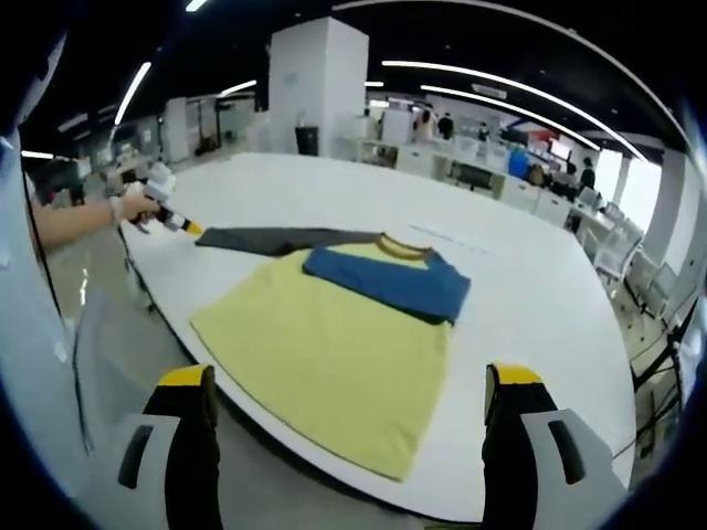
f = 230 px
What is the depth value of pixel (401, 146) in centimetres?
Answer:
Approximately 225.3 centimetres
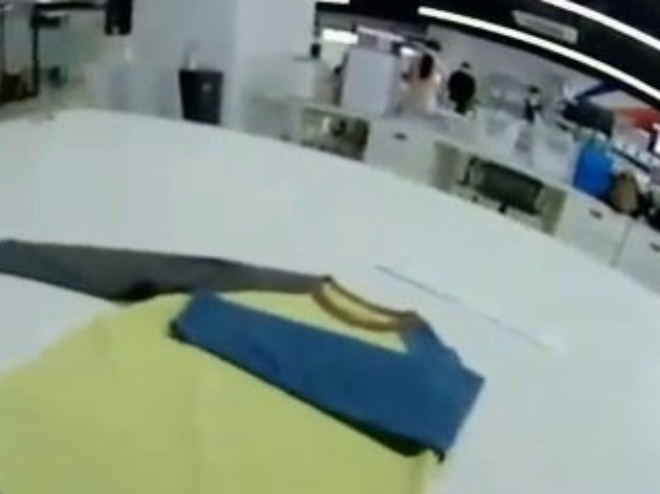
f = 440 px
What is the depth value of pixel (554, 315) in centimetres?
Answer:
Approximately 65.0 centimetres
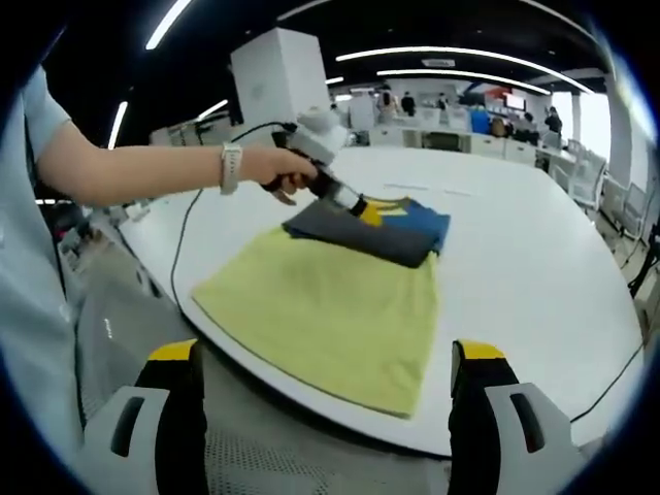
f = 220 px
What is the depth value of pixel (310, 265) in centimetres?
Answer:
Approximately 35.4 centimetres
